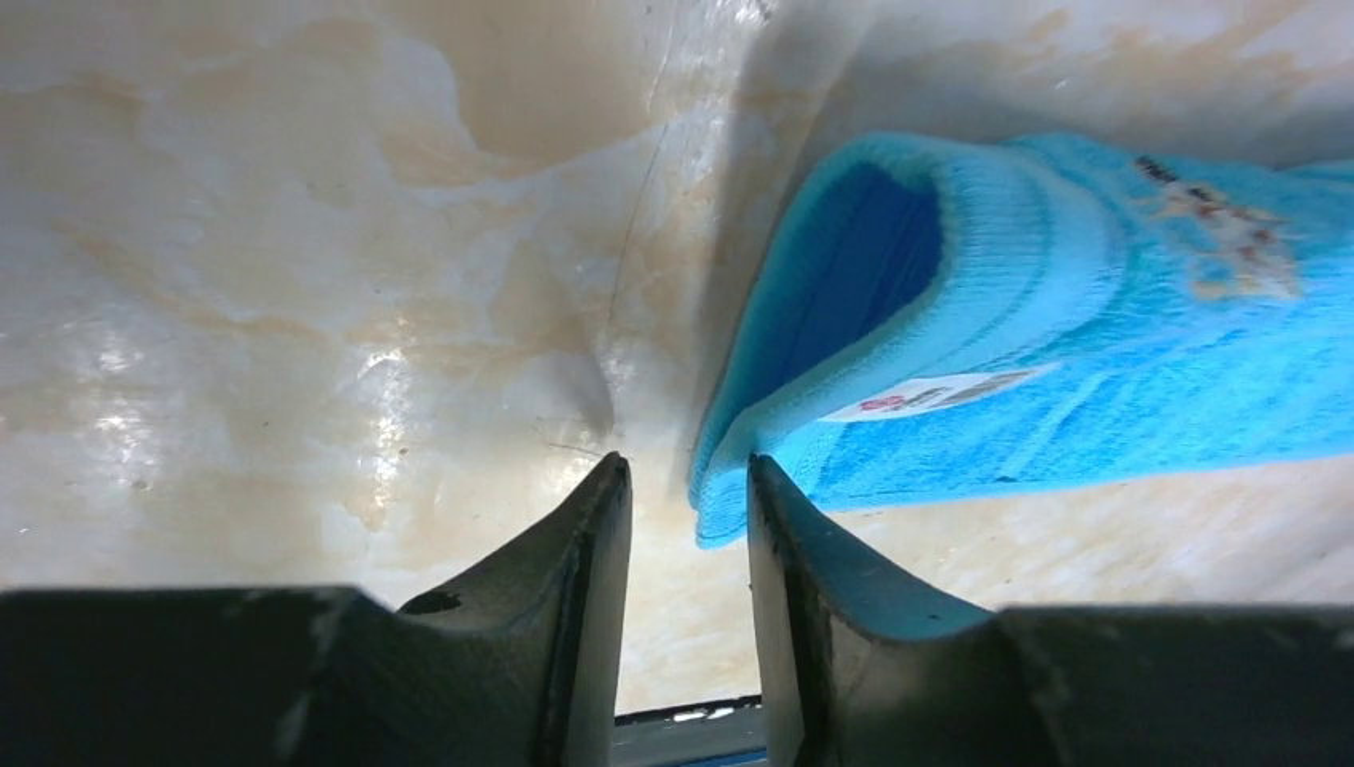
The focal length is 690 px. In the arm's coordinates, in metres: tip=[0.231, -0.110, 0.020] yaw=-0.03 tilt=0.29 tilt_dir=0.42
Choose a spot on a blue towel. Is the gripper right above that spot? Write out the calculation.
Blue towel: pixel (1046, 315)
Spot straight below the gripper: (674, 431)
Gap right in the image ≈ 0.050 m
Gap up in the image ≈ 0.052 m
Image right, in the arm's axes = (cos(yaw), sin(yaw)) = (cos(-0.03), sin(-0.03)) = (1.000, -0.030)
Image up, in the arm's axes = (-sin(yaw), cos(yaw)) = (0.030, 1.000)
Move = gap right × image right + gap up × image up = 0.050 × (1.000, -0.030) + 0.052 × (0.030, 1.000) = (0.052, 0.050) m
Goal = tip + move = (0.231, -0.110) + (0.052, 0.050) = (0.283, -0.060) m
Distance to move = √(0.052² + 0.050²) = 0.072 m
Lined up (within 0.02 m)? 0.072 ≥ 0.02, so no
